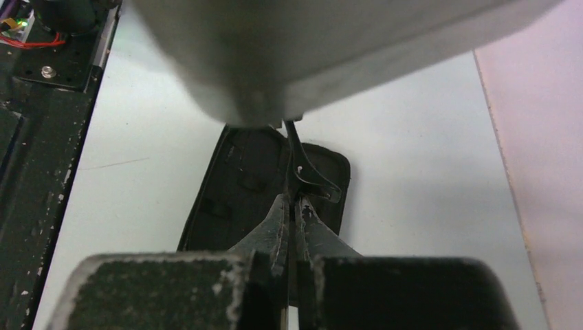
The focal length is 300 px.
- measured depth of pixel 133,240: 0.330 m.
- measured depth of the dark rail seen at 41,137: 0.332 m.
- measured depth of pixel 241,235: 0.360 m.
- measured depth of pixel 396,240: 0.442 m.
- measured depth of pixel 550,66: 0.547 m.
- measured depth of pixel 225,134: 0.372 m.
